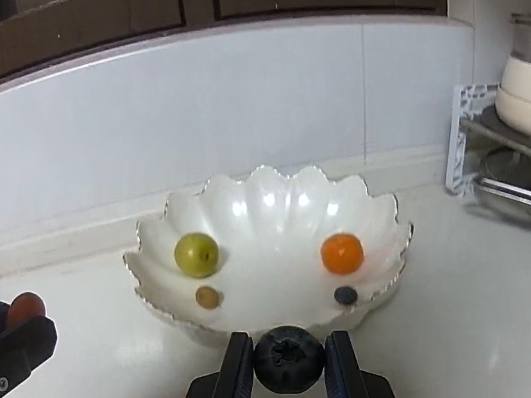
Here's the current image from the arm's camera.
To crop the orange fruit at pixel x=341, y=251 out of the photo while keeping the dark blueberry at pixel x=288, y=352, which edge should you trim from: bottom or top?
Top.

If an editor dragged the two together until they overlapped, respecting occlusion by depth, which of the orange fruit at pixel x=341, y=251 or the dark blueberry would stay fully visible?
The dark blueberry.

